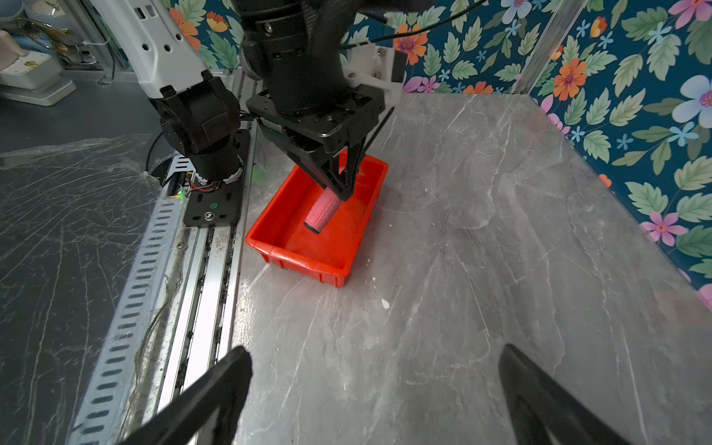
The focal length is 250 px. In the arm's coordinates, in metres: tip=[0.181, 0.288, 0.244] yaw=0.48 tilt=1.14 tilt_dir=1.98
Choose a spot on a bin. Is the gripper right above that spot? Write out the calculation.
Bin: at (307, 246)
Spot straight below the gripper: (335, 408)
Offset right in the image: about -0.054 m
Offset up in the image: about 0.188 m
Image right, in the arm's axes = (cos(yaw), sin(yaw)) = (cos(0.48), sin(0.48)) = (0.887, 0.462)
Image up, in the arm's axes = (-sin(yaw), cos(yaw)) = (-0.462, 0.887)
Move = offset right * image right + offset up * image up = -0.054 * (0.887, 0.462) + 0.188 * (-0.462, 0.887) = (-0.135, 0.142) m
New position = tip + move = (0.181, 0.288) + (-0.135, 0.142) = (0.046, 0.430) m
Distance to move = sqrt((-0.135)^2 + 0.142^2) = 0.196 m
Lined up (within 0.02 m)? 0.196 >= 0.02, so no
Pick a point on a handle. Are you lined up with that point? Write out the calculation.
Handle: at (323, 210)
Spot straight below the gripper: (335, 408)
Offset right in the image: about -0.030 m
Offset up in the image: about 0.152 m
Image right, in the arm's axes = (cos(yaw), sin(yaw)) = (cos(0.48), sin(0.48)) = (0.887, 0.462)
Image up, in the arm's axes = (-sin(yaw), cos(yaw)) = (-0.462, 0.887)
Move = offset right * image right + offset up * image up = -0.030 * (0.887, 0.462) + 0.152 * (-0.462, 0.887) = (-0.097, 0.121) m
New position = tip + move = (0.181, 0.288) + (-0.097, 0.121) = (0.084, 0.409) m
Distance to move = sqrt((-0.097)^2 + 0.121^2) = 0.155 m
Lined up (within 0.02 m)? 0.155 >= 0.02, so no
